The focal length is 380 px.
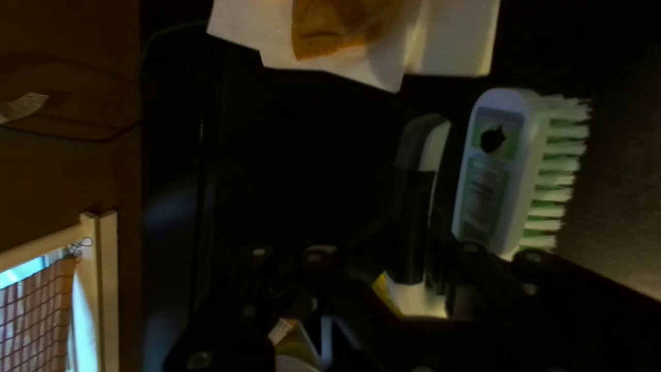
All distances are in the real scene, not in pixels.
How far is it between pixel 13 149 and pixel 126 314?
0.620 m

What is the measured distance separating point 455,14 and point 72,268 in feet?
3.728

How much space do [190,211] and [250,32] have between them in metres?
0.694

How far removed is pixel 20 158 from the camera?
2.461 ft

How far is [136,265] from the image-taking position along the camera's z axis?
1105mm

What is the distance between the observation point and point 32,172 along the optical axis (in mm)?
781

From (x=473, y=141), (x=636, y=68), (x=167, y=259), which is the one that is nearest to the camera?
(x=473, y=141)

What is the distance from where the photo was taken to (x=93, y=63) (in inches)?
31.39

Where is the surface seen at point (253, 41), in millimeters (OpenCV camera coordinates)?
(-62, -114, 294)

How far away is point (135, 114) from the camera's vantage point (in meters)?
0.927

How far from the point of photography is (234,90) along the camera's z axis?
0.330 m

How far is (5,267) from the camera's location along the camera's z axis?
2.620 feet

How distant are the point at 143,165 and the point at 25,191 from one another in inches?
9.23

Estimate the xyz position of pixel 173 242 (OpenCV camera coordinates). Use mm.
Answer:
(-411, 138, 972)

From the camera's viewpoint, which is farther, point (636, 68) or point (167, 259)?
point (167, 259)

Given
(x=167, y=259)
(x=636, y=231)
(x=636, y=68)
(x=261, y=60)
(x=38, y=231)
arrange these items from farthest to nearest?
(x=167, y=259) > (x=38, y=231) > (x=261, y=60) > (x=636, y=231) > (x=636, y=68)

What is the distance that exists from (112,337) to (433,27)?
49.81 inches

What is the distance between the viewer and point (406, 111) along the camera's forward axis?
0.886ft

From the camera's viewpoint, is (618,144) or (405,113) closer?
(618,144)

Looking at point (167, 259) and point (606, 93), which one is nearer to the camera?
point (606, 93)

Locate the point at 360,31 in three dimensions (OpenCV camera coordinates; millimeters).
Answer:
(18, -105, 254)

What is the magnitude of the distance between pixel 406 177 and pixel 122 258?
112.4 cm

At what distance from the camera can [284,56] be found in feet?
0.954
